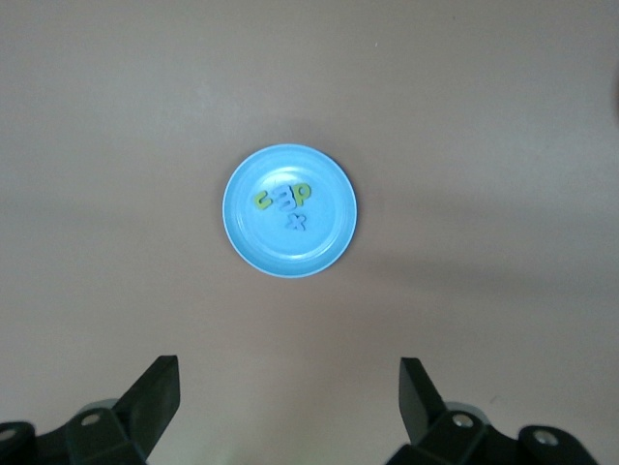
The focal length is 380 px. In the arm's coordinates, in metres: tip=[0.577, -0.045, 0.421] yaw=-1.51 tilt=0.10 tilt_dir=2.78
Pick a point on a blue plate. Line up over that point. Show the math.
Blue plate: pixel (288, 198)
Where the gripper would land: (316, 228)
Offset right in the image ≈ -0.041 m
Offset up in the image ≈ 0.048 m
Image right, in the arm's axes = (cos(yaw), sin(yaw)) = (cos(-1.51), sin(-1.51)) = (0.061, -0.998)
Image up, in the arm's axes = (-sin(yaw), cos(yaw)) = (0.998, 0.061)
Move = offset right × image right + offset up × image up = -0.041 × (0.061, -0.998) + 0.048 × (0.998, 0.061) = (0.045, 0.044) m
Target = tip + move = (0.577, -0.045) + (0.045, 0.044) = (0.622, -0.001) m
Length of the move = √(0.045² + 0.044²) = 0.063 m
Lined up already (within 0.02 m)? 0.063 ≥ 0.02, so no
